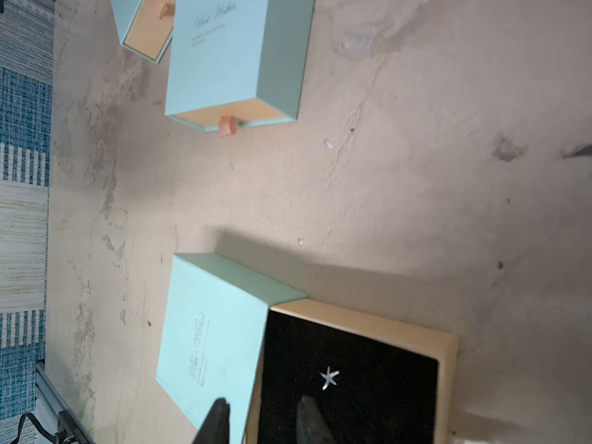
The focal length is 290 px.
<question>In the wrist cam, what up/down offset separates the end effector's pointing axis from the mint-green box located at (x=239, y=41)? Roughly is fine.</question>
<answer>up 5 inches</answer>
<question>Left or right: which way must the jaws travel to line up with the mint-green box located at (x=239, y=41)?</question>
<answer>left</answer>
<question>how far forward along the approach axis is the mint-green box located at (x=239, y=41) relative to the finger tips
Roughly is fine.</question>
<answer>5 inches</answer>
